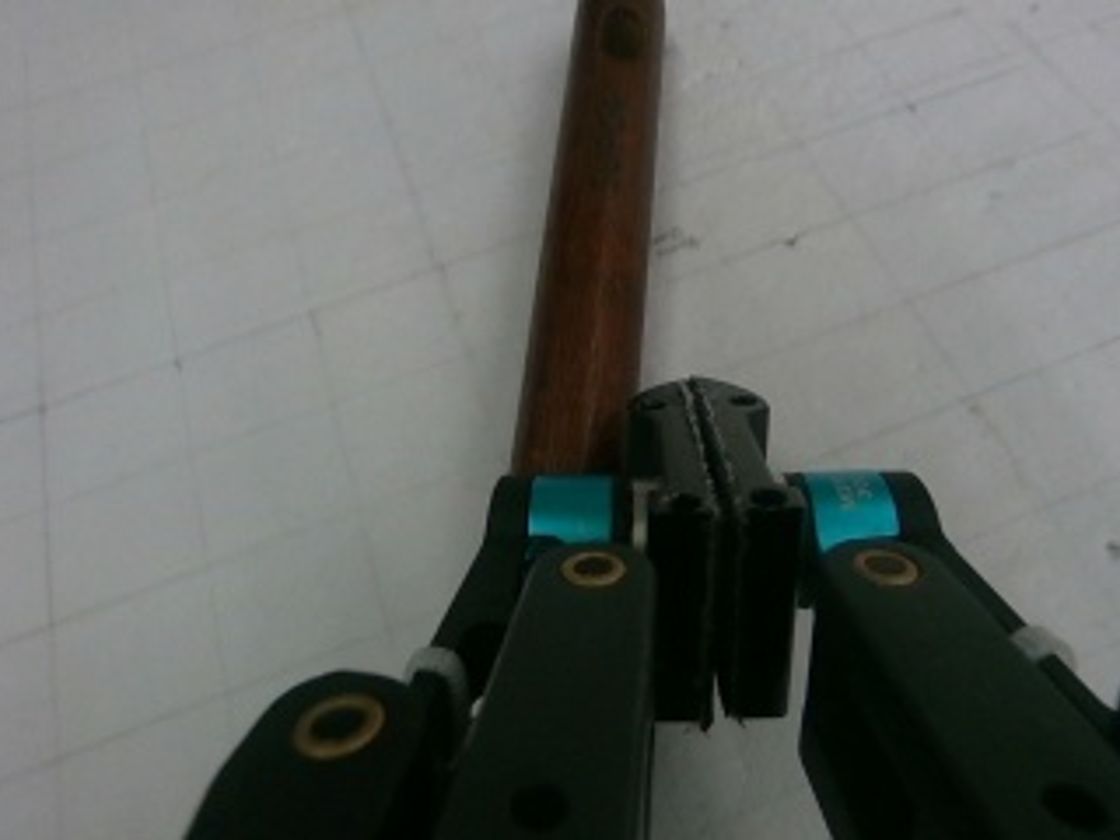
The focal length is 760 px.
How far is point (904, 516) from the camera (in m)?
0.075
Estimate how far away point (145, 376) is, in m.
0.131
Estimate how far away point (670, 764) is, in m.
0.099
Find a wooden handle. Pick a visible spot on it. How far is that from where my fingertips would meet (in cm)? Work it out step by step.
Where the fingertips would meet: pixel (672, 463), depth ~ 11.2 cm
Wooden handle: pixel (582, 355), depth ~ 9.6 cm
Forward = object depth - fingertip depth = 9.6 - 11.2 = -1.6 cm
Right of the fingertips ~ -1.2 cm
Down from the fingertips ~ -1.5 cm
Distance = sqrt(forward**2 + right**2 + down**2) = sqrt((-1.6)**2 + (-1.2)**2 + (-1.5)**2) = 2.5 cm
